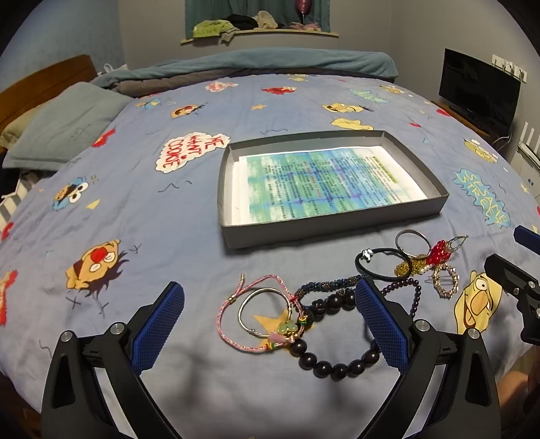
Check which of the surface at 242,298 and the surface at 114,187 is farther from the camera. The surface at 114,187
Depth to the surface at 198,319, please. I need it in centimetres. Roughly 17.2 cm
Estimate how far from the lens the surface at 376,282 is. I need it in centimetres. Roughly 18.2 cm
